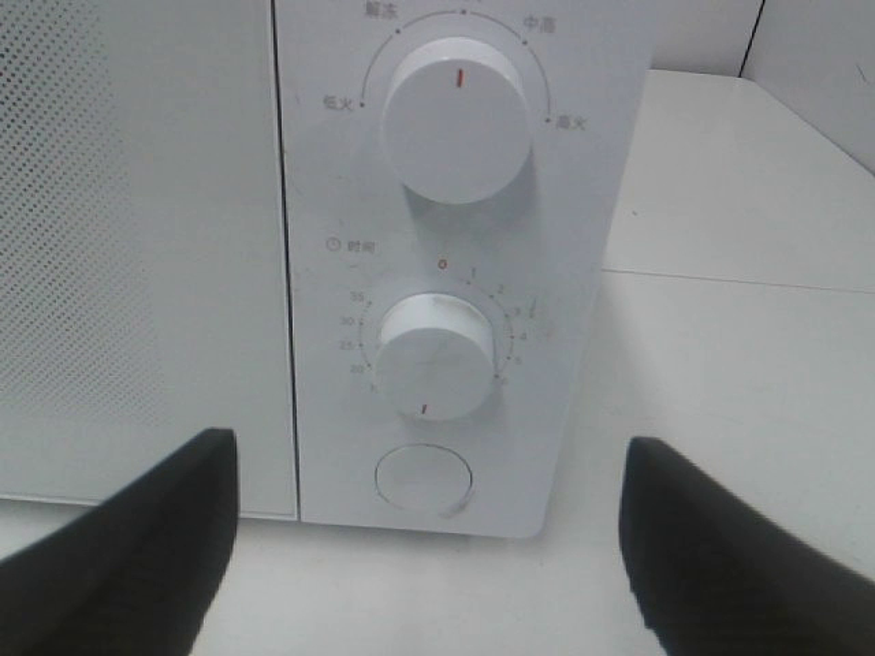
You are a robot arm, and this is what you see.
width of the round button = 0.035 metres
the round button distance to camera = 0.249 metres
